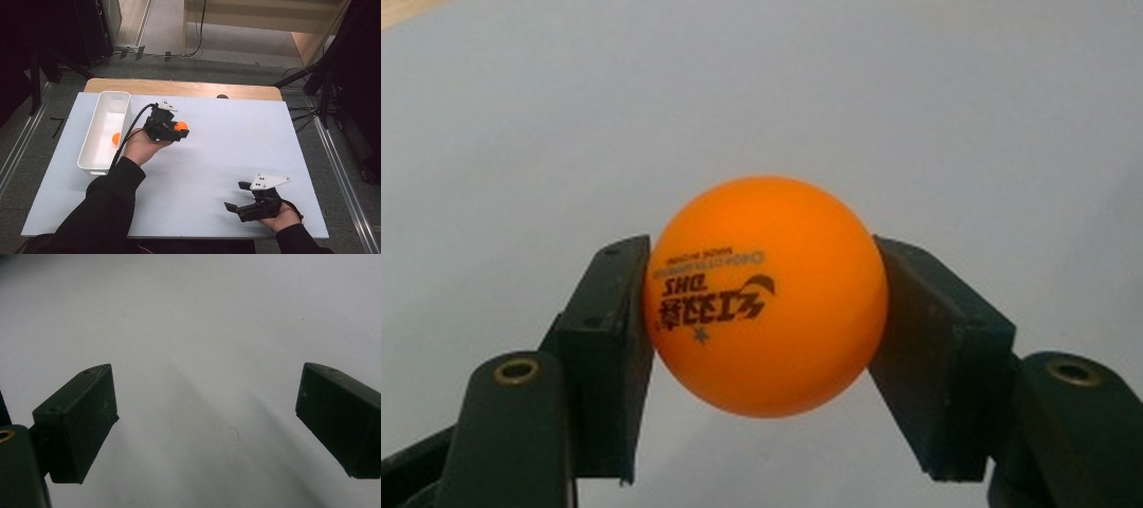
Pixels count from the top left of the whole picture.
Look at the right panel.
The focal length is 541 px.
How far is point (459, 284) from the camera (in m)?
0.197
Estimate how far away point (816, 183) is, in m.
0.241
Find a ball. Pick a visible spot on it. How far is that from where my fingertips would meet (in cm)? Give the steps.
Where the fingertips would meet: at (750, 305), depth ≈ 11.2 cm
Ball: at (765, 297), depth ≈ 8.0 cm
Ahead = object depth − fingertip depth = 8.0 − 11.2 = -3.2 cm
Right of the fingertips ≈ -0.1 cm
Down from the fingertips ≈ -0.3 cm
Distance = √(ahead² + right² + down²) = √((-3.2)² + (-0.1)² + (-0.3)²) = 3.2 cm
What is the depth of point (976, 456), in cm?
7.8
